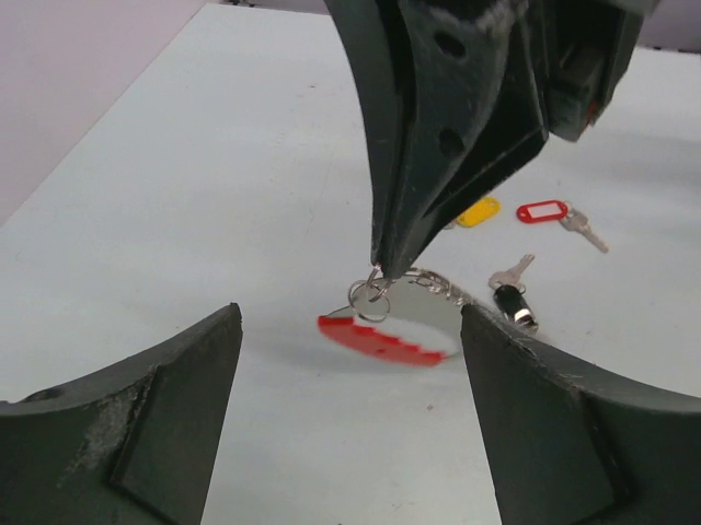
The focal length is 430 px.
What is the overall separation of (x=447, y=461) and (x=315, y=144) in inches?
13.49

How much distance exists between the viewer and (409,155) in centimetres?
13.0

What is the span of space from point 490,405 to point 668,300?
1.075 feet

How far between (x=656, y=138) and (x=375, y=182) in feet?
1.512

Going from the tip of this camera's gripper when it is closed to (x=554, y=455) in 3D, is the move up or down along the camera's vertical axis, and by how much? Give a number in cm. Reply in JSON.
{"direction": "down", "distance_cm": 1.9}

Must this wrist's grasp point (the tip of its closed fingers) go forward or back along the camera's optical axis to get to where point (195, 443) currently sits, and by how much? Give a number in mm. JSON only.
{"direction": "back", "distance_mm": 44}

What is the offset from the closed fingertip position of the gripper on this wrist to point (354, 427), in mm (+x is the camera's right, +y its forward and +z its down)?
(2, 163, 100)

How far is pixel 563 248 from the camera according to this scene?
388mm

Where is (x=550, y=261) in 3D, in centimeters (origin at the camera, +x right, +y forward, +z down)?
(17.5, 38.1, -0.3)

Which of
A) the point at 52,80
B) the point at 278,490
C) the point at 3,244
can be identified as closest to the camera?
the point at 278,490

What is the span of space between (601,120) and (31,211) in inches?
24.62

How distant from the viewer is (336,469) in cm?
29.7

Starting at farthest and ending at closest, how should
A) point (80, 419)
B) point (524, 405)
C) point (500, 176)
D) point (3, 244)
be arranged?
point (3, 244) → point (500, 176) → point (524, 405) → point (80, 419)

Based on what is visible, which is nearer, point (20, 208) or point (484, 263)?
point (484, 263)

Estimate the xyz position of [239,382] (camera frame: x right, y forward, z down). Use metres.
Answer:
(-0.090, 0.334, 0.091)

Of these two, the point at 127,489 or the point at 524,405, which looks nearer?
the point at 127,489

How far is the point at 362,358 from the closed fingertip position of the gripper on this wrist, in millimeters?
199

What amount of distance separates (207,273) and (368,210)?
16.4cm

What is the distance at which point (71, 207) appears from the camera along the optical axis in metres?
0.442

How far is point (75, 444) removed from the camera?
6.1cm

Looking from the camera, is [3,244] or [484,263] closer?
[484,263]

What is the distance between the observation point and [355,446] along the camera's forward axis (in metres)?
0.305

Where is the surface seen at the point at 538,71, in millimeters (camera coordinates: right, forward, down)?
(47, 108, -49)

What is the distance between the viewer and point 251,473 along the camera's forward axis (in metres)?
0.298

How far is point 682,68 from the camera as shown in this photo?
20.67 inches

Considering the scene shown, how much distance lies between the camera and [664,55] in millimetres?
541

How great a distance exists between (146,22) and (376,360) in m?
0.537
